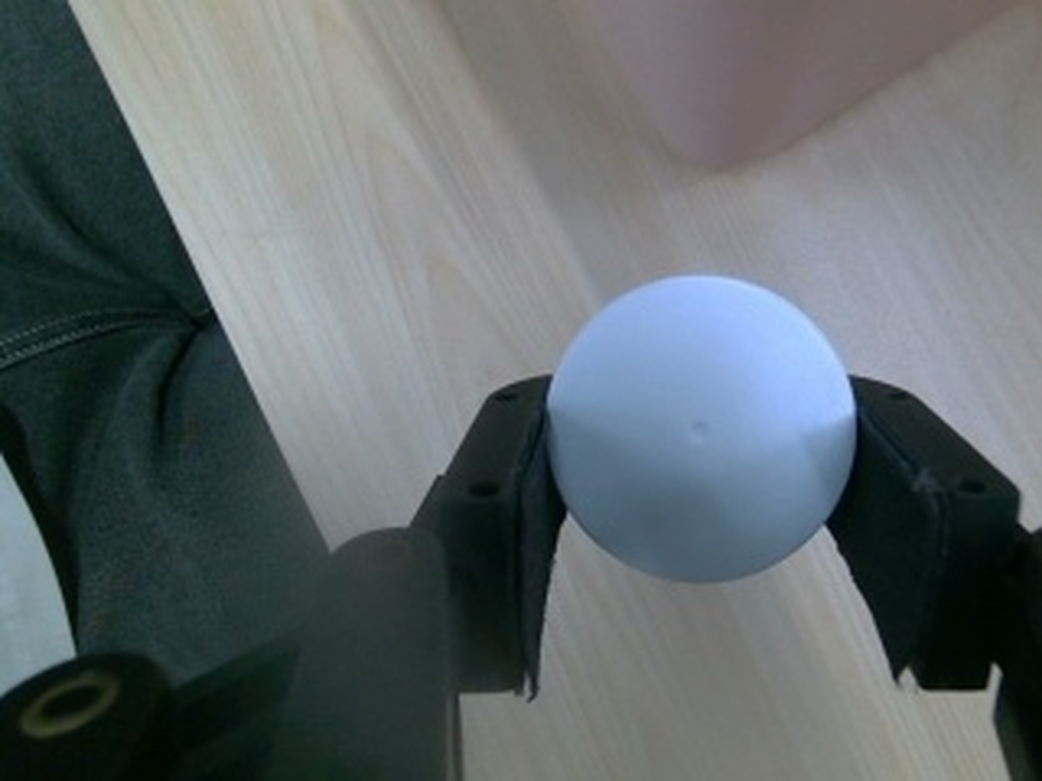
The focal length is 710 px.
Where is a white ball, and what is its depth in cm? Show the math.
Location: (701, 405)
Endpoints: (551, 429), (854, 429)
Span in pixels = 854 - 551 = 303 px
Physical span ≈ 3.9 cm
Distance = focal length × physical span / span in pixels = 710 × 3.9 / 303 = 9.1 cm
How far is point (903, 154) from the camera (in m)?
0.204
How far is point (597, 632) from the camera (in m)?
0.225
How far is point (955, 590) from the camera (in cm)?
7.3
